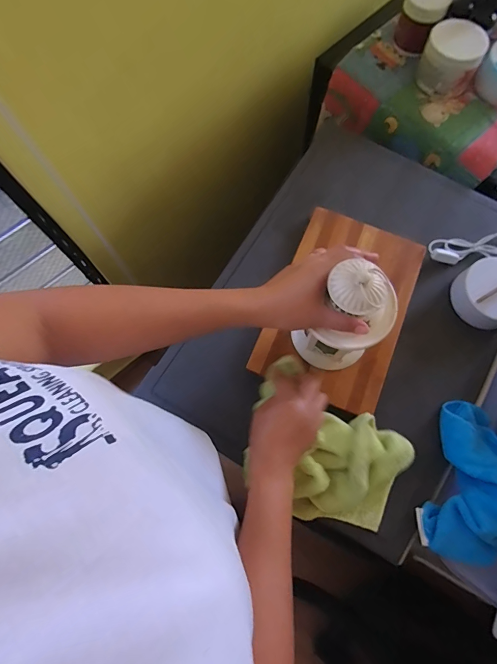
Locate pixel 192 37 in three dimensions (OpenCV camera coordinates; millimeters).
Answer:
(-96, -506, 650)

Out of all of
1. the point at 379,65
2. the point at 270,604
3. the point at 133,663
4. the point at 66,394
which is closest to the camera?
the point at 133,663

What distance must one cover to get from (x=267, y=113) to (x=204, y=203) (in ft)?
0.890

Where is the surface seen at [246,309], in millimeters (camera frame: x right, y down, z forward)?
(-1, -23, 380)

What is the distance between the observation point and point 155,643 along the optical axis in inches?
6.60

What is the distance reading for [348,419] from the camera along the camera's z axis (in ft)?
1.586

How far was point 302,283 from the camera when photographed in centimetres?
38.5

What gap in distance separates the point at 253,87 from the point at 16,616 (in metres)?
0.925

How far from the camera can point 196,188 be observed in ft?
3.204

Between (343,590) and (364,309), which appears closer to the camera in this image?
(364,309)

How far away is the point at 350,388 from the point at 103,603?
381mm

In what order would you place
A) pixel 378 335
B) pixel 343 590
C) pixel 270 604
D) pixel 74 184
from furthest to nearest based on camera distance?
1. pixel 343 590
2. pixel 74 184
3. pixel 378 335
4. pixel 270 604

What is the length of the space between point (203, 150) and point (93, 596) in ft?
2.978

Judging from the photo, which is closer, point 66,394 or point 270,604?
point 66,394

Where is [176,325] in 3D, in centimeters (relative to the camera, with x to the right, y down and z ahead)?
(-7.0, -0.6, 36.9)

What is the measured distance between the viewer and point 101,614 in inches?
6.41

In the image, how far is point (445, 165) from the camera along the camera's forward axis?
61.3 cm

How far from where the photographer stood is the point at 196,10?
613 millimetres

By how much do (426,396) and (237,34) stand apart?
0.712 m

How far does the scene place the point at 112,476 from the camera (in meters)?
0.210

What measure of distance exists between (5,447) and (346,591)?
1.312 meters

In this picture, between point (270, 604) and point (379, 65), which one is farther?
point (379, 65)

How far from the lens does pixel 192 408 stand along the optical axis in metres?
0.517
